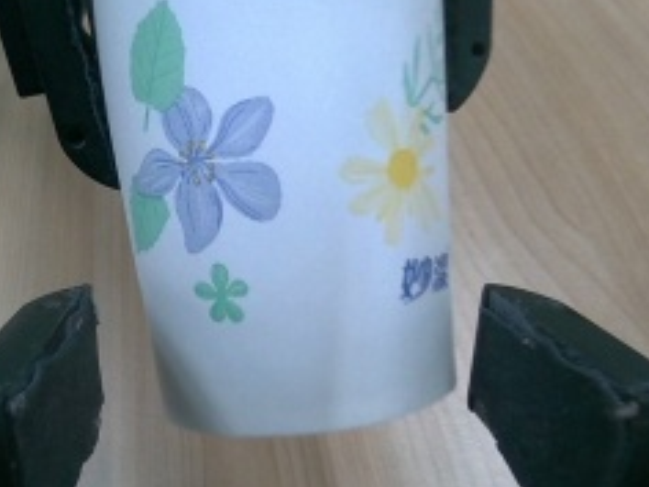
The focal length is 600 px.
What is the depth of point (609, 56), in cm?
25.6
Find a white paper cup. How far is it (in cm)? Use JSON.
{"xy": [273, 70], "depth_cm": 8.1}
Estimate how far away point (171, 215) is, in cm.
8.9
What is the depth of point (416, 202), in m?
0.089
